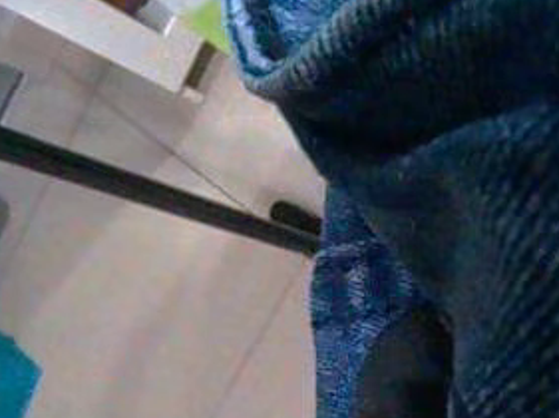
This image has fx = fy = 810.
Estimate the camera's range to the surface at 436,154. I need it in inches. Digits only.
2.5
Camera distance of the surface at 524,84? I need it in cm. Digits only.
5.7
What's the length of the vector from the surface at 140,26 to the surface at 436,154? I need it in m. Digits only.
1.054
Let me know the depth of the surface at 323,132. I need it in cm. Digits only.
7.1
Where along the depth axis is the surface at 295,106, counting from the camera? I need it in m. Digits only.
0.071
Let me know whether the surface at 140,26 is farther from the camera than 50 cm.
Yes
